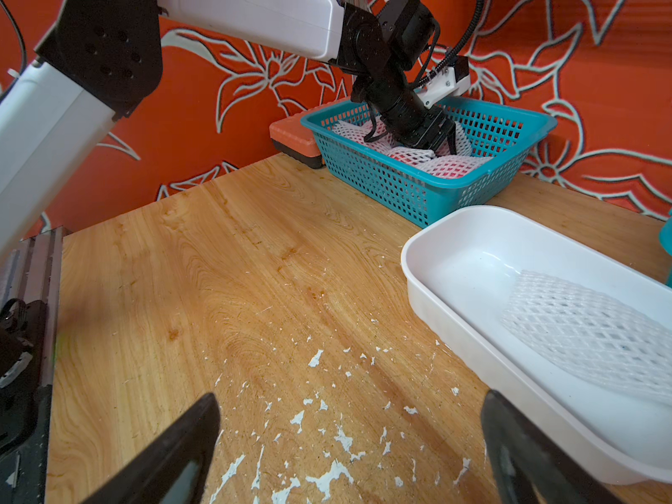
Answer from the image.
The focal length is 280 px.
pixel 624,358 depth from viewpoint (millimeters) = 245
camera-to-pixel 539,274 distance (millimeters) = 314
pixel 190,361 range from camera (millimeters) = 318
